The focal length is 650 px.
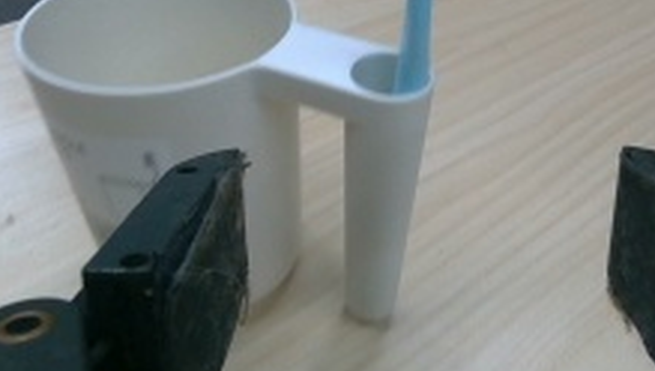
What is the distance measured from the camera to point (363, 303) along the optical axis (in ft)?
0.688

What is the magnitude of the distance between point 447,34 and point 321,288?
190 millimetres

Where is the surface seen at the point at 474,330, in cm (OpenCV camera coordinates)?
(4.9, 4.8, 21.6)

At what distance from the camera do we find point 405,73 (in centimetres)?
15.6

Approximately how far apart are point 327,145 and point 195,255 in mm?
208

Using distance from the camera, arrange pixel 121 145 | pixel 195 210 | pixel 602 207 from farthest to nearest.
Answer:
pixel 602 207
pixel 121 145
pixel 195 210

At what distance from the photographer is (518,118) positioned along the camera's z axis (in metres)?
0.301

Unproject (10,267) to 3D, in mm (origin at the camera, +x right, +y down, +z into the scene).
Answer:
(-109, 28, 235)

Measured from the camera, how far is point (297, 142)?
0.607 feet

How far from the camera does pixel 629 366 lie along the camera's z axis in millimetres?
206

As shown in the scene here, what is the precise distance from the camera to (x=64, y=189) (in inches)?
10.42

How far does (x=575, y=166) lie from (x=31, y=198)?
0.733ft

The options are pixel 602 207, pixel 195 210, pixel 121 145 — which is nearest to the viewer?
pixel 195 210

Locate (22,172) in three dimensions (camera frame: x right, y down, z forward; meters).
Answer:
(-0.122, -0.006, 0.272)

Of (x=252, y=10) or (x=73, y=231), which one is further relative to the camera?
(x=73, y=231)

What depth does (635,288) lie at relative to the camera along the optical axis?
9.3 centimetres

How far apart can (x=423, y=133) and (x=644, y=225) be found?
0.076 m

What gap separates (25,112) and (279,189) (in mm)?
171

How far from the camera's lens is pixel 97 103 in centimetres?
14.8

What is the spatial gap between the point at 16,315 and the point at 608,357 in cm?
18.9

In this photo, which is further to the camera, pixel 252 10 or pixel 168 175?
pixel 252 10

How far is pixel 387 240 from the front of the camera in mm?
188

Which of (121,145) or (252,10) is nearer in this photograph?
(121,145)
